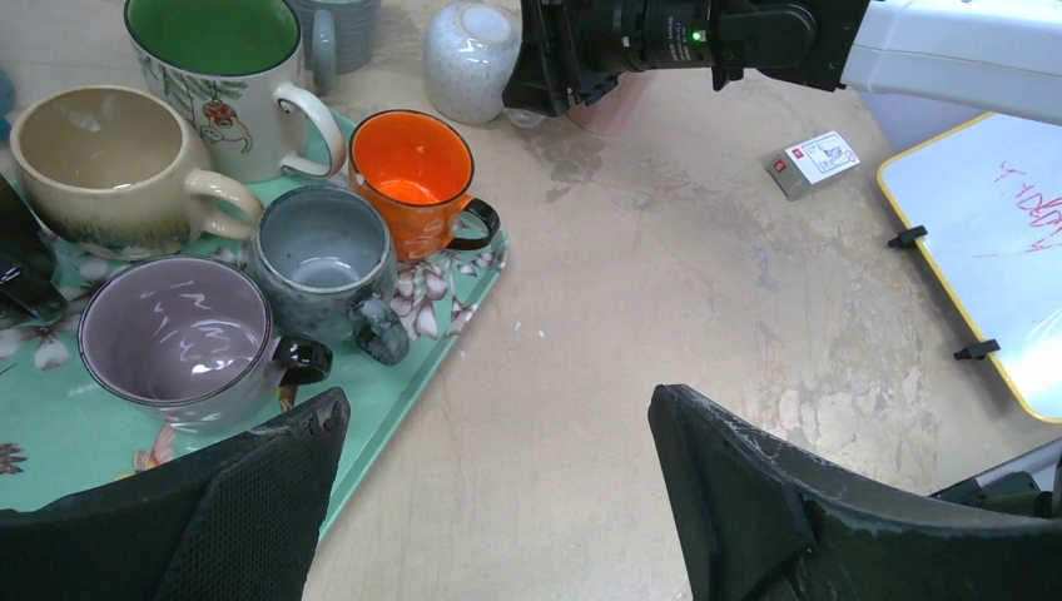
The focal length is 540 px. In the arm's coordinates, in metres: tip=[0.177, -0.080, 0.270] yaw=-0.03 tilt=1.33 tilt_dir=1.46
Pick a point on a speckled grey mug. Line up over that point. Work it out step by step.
Speckled grey mug: pixel (322, 266)
Spot straight below the gripper: (410, 510)
Offset right in the image ≈ -0.087 m
Offset up in the image ≈ 0.169 m
Image right, in the arm's axes = (cos(yaw), sin(yaw)) = (cos(-0.03), sin(-0.03)) = (1.000, -0.030)
Image up, in the arm's axes = (-sin(yaw), cos(yaw)) = (0.030, 1.000)
Move = offset right * image right + offset up * image up = -0.087 * (1.000, -0.030) + 0.169 * (0.030, 1.000) = (-0.082, 0.172) m
Target = tip + move = (0.177, -0.080) + (-0.082, 0.172) = (0.095, 0.092) m
Length of the move = sqrt((-0.082)^2 + 0.172^2) = 0.191 m
Lined up before the move (within 0.02 m)? 0.191 >= 0.02, so no
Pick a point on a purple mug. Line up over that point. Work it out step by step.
Purple mug: pixel (185, 353)
Spot straight below the gripper: (410, 510)
Offset right in the image ≈ -0.157 m
Offset up in the image ≈ 0.086 m
Image right, in the arm's axes = (cos(yaw), sin(yaw)) = (cos(-0.03), sin(-0.03)) = (1.000, -0.030)
Image up, in the arm's axes = (-sin(yaw), cos(yaw)) = (0.030, 1.000)
Move = offset right * image right + offset up * image up = -0.157 * (1.000, -0.030) + 0.086 * (0.030, 1.000) = (-0.154, 0.091) m
Target = tip + move = (0.177, -0.080) + (-0.154, 0.091) = (0.023, 0.011) m
Length of the move = sqrt((-0.154)^2 + 0.091^2) = 0.179 m
Lined up before the move (within 0.02 m)? 0.179 >= 0.02, so no
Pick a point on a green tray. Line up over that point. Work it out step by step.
Green tray: pixel (79, 438)
Spot straight below the gripper: (410, 510)
Offset right in the image ≈ -0.203 m
Offset up in the image ≈ 0.031 m
Image right, in the arm's axes = (cos(yaw), sin(yaw)) = (cos(-0.03), sin(-0.03)) = (1.000, -0.030)
Image up, in the arm's axes = (-sin(yaw), cos(yaw)) = (0.030, 1.000)
Move = offset right * image right + offset up * image up = -0.203 * (1.000, -0.030) + 0.031 * (0.030, 1.000) = (-0.202, 0.037) m
Target = tip + move = (0.177, -0.080) + (-0.202, 0.037) = (-0.025, -0.043) m
Length of the move = sqrt((-0.202)^2 + 0.037^2) = 0.205 m
Lined up before the move (within 0.02 m)? 0.205 >= 0.02, so no
